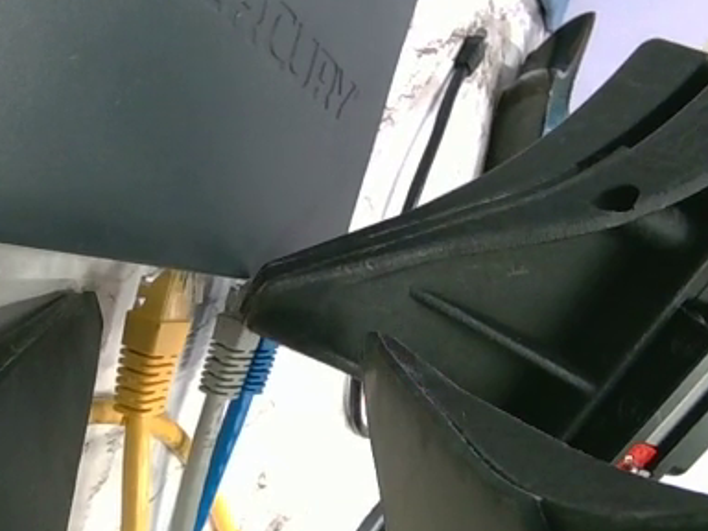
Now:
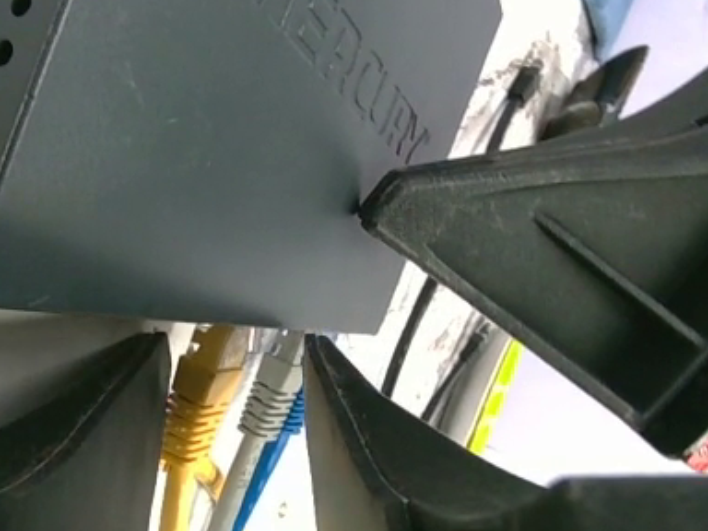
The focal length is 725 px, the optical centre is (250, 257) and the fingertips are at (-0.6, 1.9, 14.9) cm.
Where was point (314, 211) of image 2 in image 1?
[244, 153]
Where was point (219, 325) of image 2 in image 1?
[158, 275]
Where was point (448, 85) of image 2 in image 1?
[374, 42]
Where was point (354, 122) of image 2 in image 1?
[273, 72]
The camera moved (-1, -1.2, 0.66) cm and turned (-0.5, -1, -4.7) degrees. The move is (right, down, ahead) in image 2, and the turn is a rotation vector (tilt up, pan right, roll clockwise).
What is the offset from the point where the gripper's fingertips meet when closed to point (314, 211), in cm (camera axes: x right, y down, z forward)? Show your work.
Same point in image 1: (244, 153)
Lens distortion: small
With the camera's turn undone = (244, 153) rotated by (0.5, 1, 4.7) degrees = (265, 147)
Disparity in y = 147 − 211 = -64 px
Pixels from centre = 147 − 257 = -110 px
Depth = (focal length × move down − pixels from centre × move ahead) ÷ disparity = (725 × (-1.2) − (-110) × 0.66) ÷ (-64) = (-870 − (-72.6)) ÷ (-64) = -797.4 ÷ (-64) = 12.5 cm
Right of the camera = (x − centre x) × depth ÷ focal length = (314 − 250) × 12.5 ÷ 725 = 1.1 cm
Down from the camera = (y − centre y) × depth ÷ focal length = (211 − 257) × 12.5 ÷ 725 = -0.8 cm
From the fingertips = (right, down, depth) − fingertips = (1.1, -0.8, 12.5) − (-0.6, 1.9, 14.9) = (1.7, -2.7, -2.4) cm
Between the fingers? no
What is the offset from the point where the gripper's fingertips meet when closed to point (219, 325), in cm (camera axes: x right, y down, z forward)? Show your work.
Same point in image 1: (158, 275)
Lens distortion: small
With the camera's turn undone = (158, 275) rotated by (0.5, 1, 4.7) degrees = (170, 262)
Disparity in y = 262 − 325 = -63 px
Pixels from centre = 262 − 257 = 5 px
Depth = (focal length × move down − pixels from centre × move ahead) ÷ disparity = (725 × (-1.2) − 5 × 0.66) ÷ (-63) = (-870 − 3.3) ÷ (-63) = -873.3 ÷ (-63) = 13.9 cm
Right of the camera = (x − centre x) × depth ÷ focal length = (219 − 250) × 13.9 ÷ 725 = -0.6 cm
Down from the camera = (y − centre y) × depth ÷ focal length = (325 − 257) × 13.9 ÷ 725 = 1.3 cm
From the fingertips = (right, down, depth) − fingertips = (-0.6, 1.3, 13.9) − (-0.6, 1.9, 14.9) = (0.0, -0.6, -1.0) cm
Between the fingers? maybe
